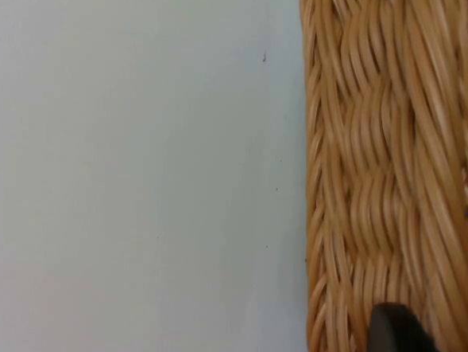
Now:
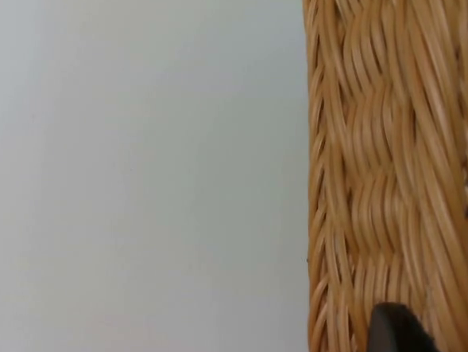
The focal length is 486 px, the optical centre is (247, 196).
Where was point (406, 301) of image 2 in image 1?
moved
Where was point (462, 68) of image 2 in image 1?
moved
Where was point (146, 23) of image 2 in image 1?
out of view
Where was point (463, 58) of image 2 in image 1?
moved
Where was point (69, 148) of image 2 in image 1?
out of view
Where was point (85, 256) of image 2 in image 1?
out of view
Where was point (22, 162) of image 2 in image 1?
out of view
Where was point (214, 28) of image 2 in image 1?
out of view
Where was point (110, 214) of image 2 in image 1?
out of view
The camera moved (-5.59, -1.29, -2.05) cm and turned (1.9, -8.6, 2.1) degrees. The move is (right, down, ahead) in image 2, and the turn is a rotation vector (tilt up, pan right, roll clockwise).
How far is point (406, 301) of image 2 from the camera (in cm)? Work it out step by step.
Same point in image 1: it moved, so can't triangulate
Depth by eye ≈ 12.1 cm
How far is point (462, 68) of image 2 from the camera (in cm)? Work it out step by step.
Same point in image 1: it moved, so can't triangulate
Depth by eye ≈ 12.0 cm
